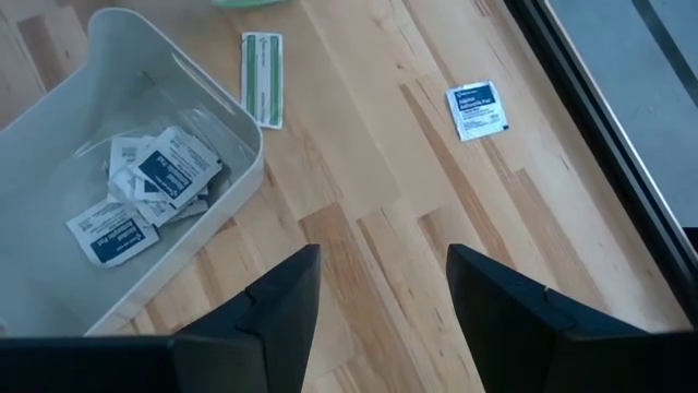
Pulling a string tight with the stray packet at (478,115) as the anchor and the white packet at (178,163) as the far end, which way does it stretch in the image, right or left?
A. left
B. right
A
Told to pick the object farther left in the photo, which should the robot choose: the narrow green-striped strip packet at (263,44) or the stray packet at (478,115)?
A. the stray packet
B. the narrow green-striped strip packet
B
